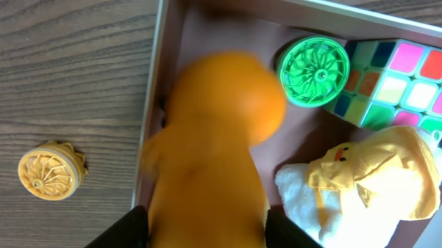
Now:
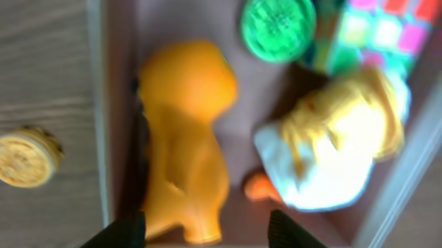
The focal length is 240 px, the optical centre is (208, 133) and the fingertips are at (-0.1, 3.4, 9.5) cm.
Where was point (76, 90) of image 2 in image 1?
[113, 112]
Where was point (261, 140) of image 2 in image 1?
[283, 181]
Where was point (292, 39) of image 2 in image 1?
[326, 90]
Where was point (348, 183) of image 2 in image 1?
[372, 242]
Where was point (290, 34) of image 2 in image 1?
[325, 84]
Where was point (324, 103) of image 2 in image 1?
[356, 157]
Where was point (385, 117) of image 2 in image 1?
[421, 180]
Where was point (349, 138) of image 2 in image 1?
[380, 196]
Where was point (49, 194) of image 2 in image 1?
[68, 209]
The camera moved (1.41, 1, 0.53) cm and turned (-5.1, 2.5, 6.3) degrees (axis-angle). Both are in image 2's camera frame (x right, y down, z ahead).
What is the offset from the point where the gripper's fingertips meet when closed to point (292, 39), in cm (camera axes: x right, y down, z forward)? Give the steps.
In image 1: (326, 90)
Lens distortion: small
Corrected for the turn = (326, 90) rotated by (5.1, -2.5, -6.3) degrees = (309, 56)
Disparity in x = 309 - 292 = 17 px
Pixels from centre = 309 - 208 = 101 px
Depth = (focal length * move right - pixels from centre * move ahead) / disparity = (240 * 1.41 - 101 * 0.53) / 17 = (338.4 - 53.53) / 17 = 284.87 / 17 = 16.8 cm
Right of the camera = (x - centre x) * depth / focal length = (292 - 208) * 16.8 / 240 = 5.9 cm
Down from the camera = (y - centre y) * depth / focal length = (39 - 133) * 16.8 / 240 = -6.6 cm
Offset = (right, down, depth) - fingertips = (5.9, -6.6, 16.8) - (-0.1, 3.4, 9.5) = (6.0, -10.0, 7.3) cm
If I closed now, would that point be between the fingertips? no
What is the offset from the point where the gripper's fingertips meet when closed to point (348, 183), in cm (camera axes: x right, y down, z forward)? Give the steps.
In image 1: (372, 242)
Lens distortion: small, but there's too little parallax to triangulate reliably
Depth by eye: about 16.8 cm
Right of the camera = (x - centre x) * depth / focal length = (348 - 208) * 16.8 / 240 = 9.8 cm
Down from the camera = (y - centre y) * depth / focal length = (183 - 133) * 16.8 / 240 = 3.5 cm
Offset = (right, down, depth) - fingertips = (9.8, 3.5, 16.8) - (-0.1, 3.4, 9.5) = (9.9, 0.1, 7.3) cm
If I closed now, would that point be between the fingertips? no
